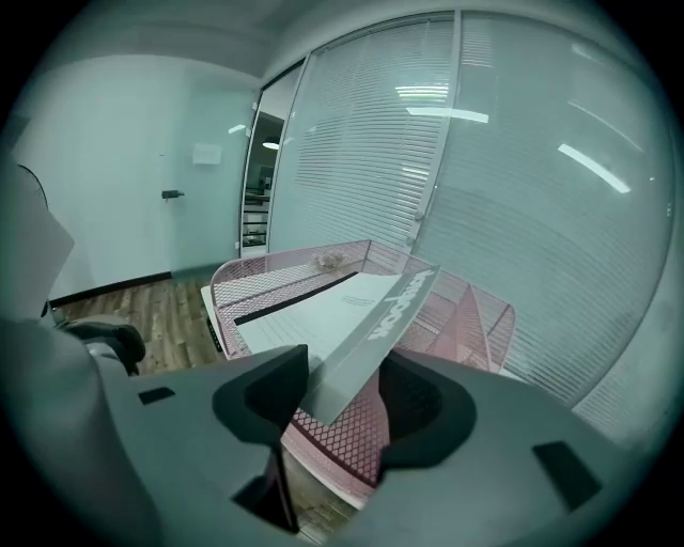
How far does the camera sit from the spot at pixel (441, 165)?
about 46.3 centimeters
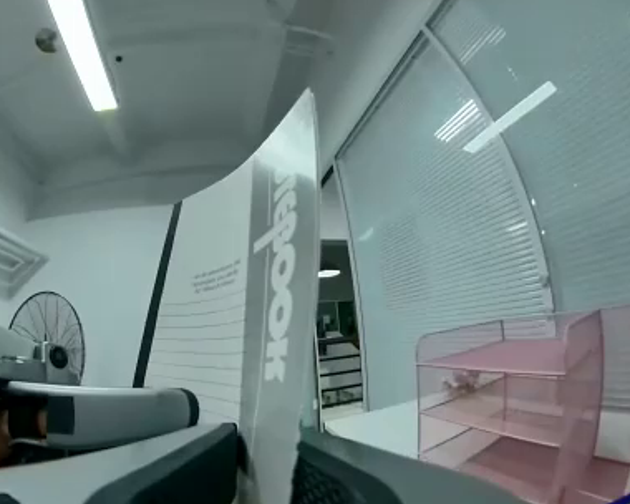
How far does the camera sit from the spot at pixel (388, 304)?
about 140.8 centimeters
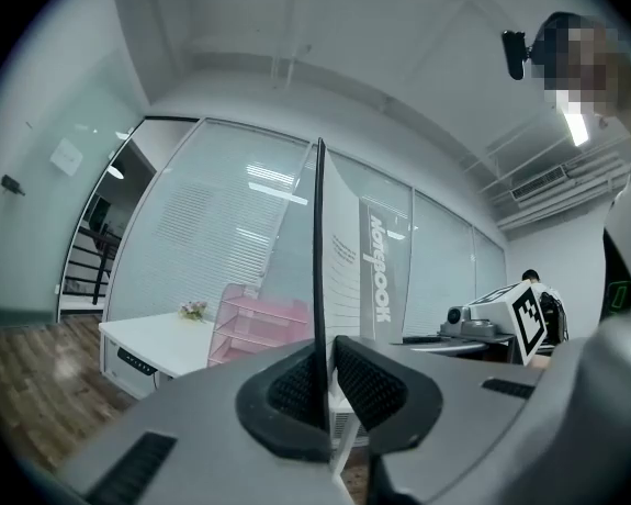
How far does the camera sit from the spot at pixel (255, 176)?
about 115.5 centimeters
